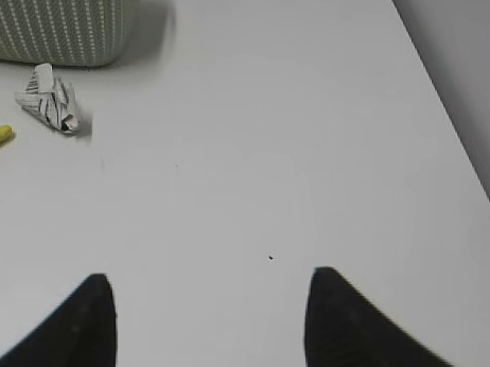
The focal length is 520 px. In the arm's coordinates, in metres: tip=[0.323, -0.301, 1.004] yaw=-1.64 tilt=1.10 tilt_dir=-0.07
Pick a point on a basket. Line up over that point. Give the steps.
Basket: pixel (27, 16)
Spot straight below the gripper: below the image
Offset right in the image: about -0.154 m
Offset up in the image: about 0.356 m
Image right, in the arm's axes = (cos(yaw), sin(yaw)) = (cos(-1.64), sin(-1.64)) = (-0.069, -0.998)
Image up, in the arm's axes = (-sin(yaw), cos(yaw)) = (0.998, -0.069)
Move = offset right * image right + offset up * image up = -0.154 * (-0.069, -0.998) + 0.356 * (0.998, -0.069) = (0.366, 0.129) m
New position = tip + move = (0.323, -0.301) + (0.366, 0.129) = (0.689, -0.172) m
Length of the move = sqrt(0.366^2 + 0.129^2) = 0.388 m
Lined up to begin with (within 0.02 m)? 0.388 >= 0.02, so no
